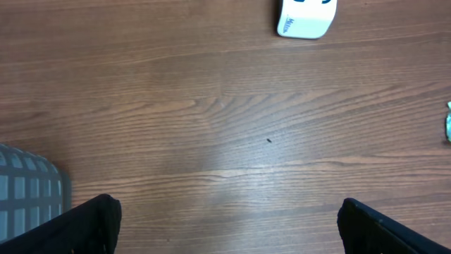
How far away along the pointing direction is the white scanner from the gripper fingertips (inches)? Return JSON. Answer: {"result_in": 14.0}
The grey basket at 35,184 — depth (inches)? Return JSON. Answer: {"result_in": 10.2}
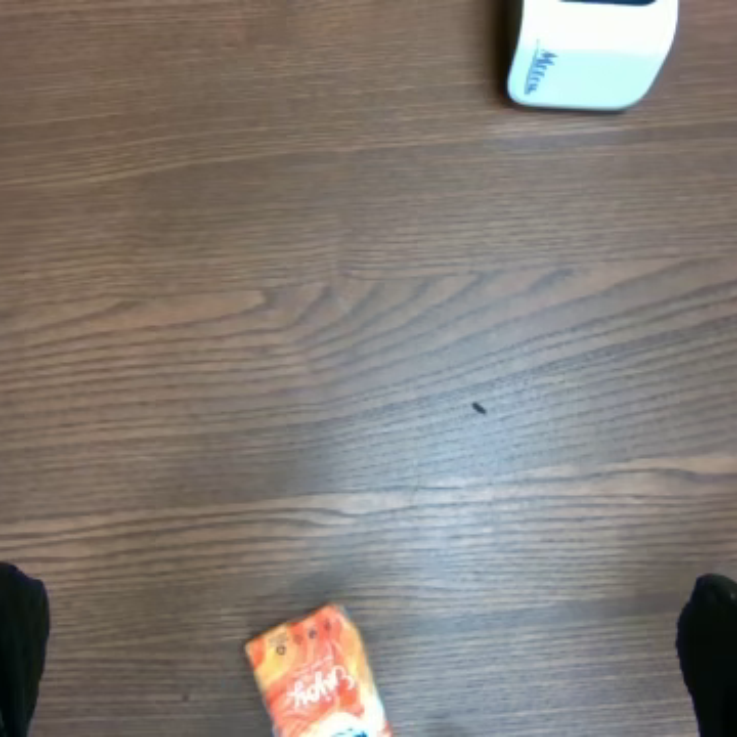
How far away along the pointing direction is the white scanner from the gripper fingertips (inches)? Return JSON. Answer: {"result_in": 14.0}
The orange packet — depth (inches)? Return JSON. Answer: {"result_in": 12.7}
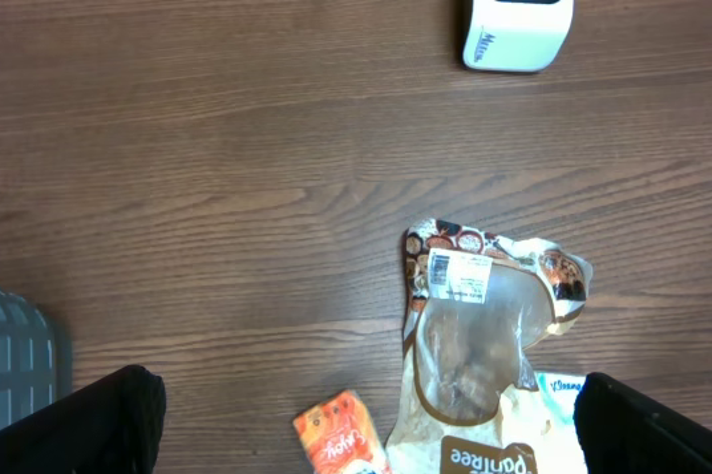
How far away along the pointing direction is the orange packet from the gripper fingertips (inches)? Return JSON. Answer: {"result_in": 6.2}
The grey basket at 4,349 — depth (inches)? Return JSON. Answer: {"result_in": 10.3}
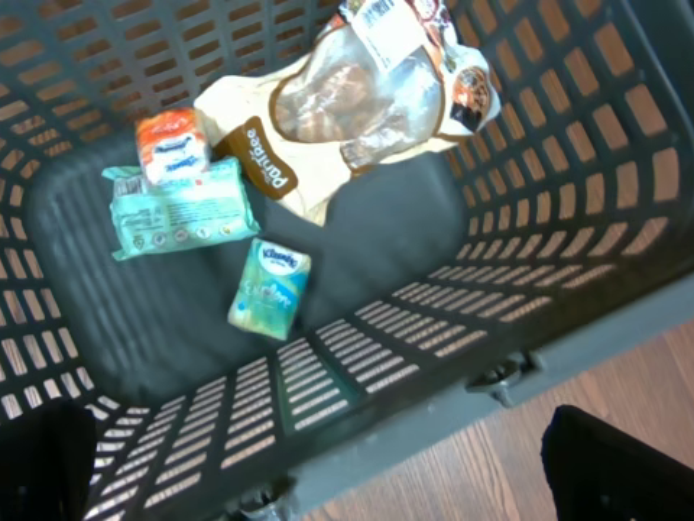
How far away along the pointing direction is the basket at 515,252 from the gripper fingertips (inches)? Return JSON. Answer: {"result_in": 9.0}
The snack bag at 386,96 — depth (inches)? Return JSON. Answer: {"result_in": 13.4}
